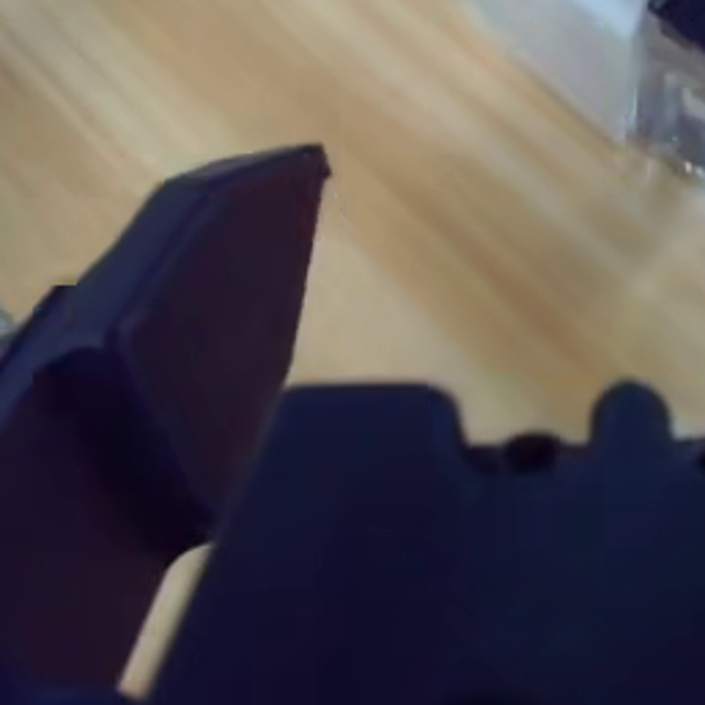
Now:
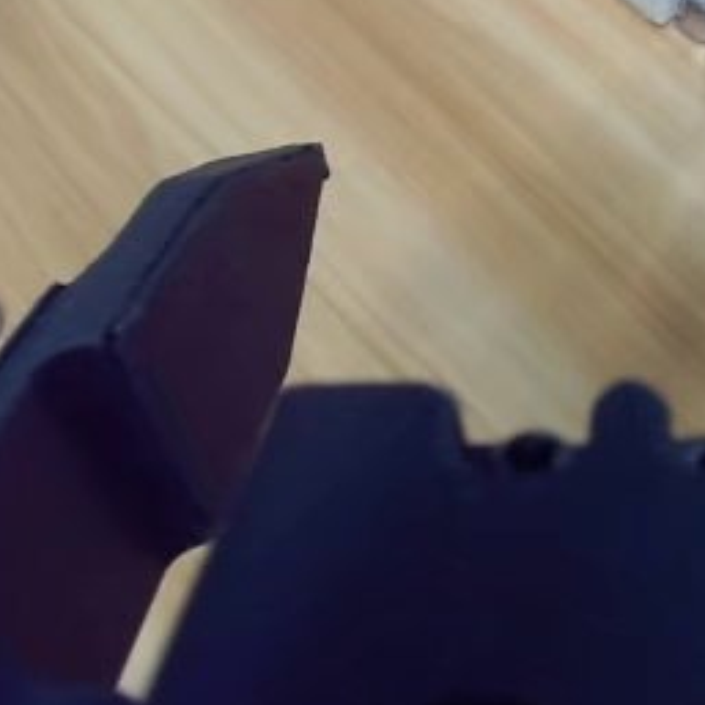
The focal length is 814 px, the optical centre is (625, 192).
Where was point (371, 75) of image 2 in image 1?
[381, 204]
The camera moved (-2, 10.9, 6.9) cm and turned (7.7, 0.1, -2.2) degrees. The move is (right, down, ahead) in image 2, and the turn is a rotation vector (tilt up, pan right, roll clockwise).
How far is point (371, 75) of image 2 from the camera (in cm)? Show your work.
In image 1: (381, 204)
Lens distortion: small
Without the rotation = (381, 204) rotated by (-7.7, -0.1, 2.2) degrees = (375, 305)
Parallax in y = 305 - 75 = 230 px
Pixels from centre = 305 - 192 = 113 px
Depth = (focal length * move down - pixels from centre * move ahead) / parallax = (814 * 10.9 - 113 * 6.9) / 230 = (8872.6 - 779.7) / 230 = 8092.9 / 230 = 35.2 cm
